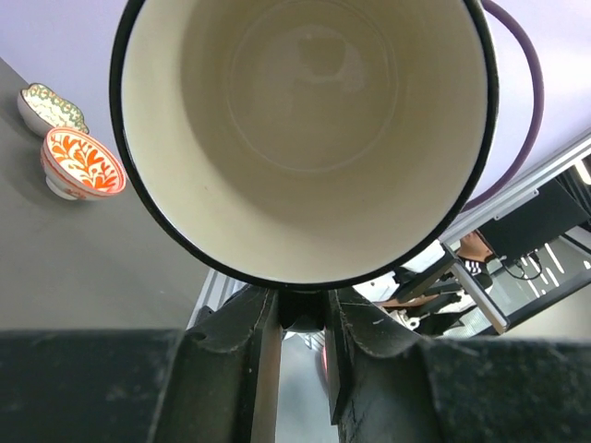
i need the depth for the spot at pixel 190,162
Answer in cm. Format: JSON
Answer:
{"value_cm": 11.7}
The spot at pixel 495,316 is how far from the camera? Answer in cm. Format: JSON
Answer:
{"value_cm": 88.0}
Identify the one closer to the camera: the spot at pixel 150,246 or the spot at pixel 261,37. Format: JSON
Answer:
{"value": "spot at pixel 261,37"}
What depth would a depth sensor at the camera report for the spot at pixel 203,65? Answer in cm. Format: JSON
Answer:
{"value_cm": 11.8}
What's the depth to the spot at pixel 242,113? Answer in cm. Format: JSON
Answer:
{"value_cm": 13.8}
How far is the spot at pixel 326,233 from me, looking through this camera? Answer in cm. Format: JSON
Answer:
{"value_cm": 12.3}
